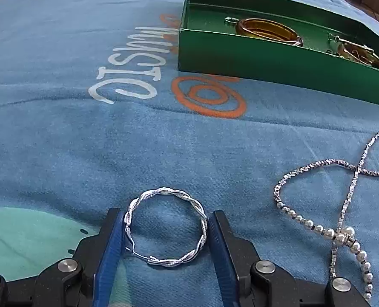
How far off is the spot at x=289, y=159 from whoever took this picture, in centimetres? 14.5 cm from the camera.
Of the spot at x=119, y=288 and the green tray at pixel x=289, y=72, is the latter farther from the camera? yep
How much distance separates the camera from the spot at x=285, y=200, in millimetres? The camera is 128 mm from the spot at x=285, y=200.
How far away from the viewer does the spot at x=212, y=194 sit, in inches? That's 5.1 in.
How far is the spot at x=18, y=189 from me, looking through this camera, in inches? Somewhere near 4.6 in.
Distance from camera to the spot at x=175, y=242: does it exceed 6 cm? yep
